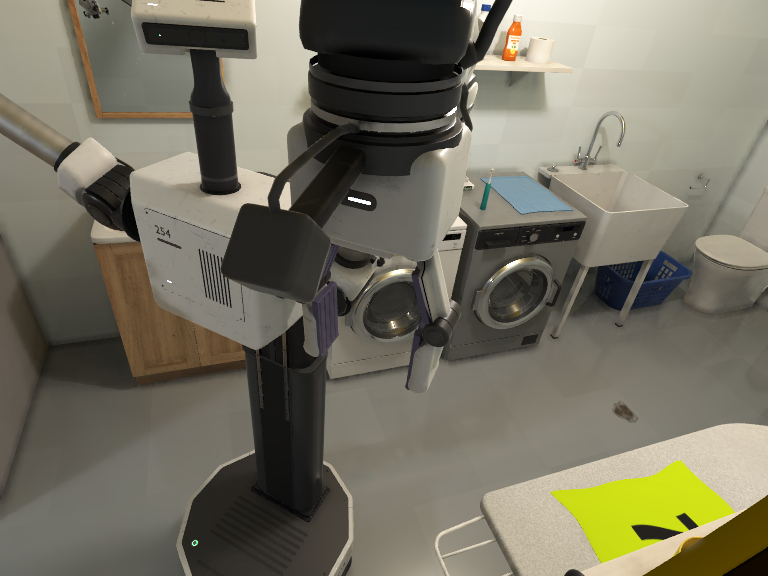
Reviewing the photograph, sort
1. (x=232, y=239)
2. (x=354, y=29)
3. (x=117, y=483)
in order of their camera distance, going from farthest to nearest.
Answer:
(x=117, y=483) → (x=354, y=29) → (x=232, y=239)

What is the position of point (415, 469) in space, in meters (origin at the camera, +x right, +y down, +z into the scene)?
(0.136, 0.784, 2.042)

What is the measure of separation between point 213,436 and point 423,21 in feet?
7.18

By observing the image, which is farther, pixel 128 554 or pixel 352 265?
pixel 128 554

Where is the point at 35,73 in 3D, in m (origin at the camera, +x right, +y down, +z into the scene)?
(-1.296, -0.798, 1.759)

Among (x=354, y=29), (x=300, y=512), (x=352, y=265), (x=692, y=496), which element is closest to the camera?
(x=354, y=29)

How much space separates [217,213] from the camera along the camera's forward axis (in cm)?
77.5

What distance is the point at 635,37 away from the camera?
249.7cm

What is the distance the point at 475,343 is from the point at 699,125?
2064mm

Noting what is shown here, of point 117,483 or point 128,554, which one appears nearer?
point 128,554

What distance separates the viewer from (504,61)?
7.138ft

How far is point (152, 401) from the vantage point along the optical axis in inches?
86.56

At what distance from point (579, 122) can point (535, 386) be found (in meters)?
1.51

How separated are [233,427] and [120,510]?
513mm

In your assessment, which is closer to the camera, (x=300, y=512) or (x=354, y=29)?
(x=354, y=29)

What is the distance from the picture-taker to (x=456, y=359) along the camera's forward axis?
8.620 feet

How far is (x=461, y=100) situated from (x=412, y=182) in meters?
0.25

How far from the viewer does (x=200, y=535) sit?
1490 mm

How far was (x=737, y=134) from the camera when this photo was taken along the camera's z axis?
3.17m

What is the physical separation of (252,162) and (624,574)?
2.10 meters

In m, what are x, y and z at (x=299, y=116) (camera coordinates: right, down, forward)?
(-0.387, -0.785, 2.164)

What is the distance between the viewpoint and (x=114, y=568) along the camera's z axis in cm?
161.9

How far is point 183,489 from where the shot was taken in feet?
6.13
